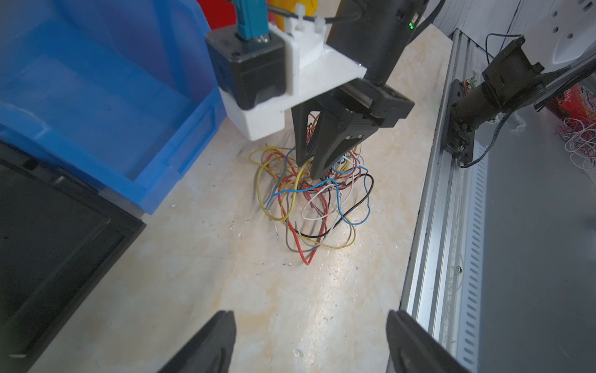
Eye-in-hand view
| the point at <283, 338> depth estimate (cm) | 22.0 |
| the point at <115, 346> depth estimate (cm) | 17.7 |
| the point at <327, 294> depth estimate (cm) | 24.8 |
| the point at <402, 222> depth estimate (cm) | 31.5 |
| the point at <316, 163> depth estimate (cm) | 19.7 |
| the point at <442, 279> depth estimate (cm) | 30.5 |
